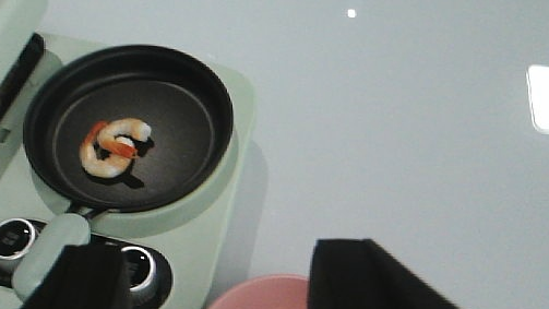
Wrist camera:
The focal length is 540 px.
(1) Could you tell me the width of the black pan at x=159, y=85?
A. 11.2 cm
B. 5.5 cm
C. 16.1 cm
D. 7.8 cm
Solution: C
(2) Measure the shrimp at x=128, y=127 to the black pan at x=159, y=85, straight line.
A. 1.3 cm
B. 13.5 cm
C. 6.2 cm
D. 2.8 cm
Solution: C
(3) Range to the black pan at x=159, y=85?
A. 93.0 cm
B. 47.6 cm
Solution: B
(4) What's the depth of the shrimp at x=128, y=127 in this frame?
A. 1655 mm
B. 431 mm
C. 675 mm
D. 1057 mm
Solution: B
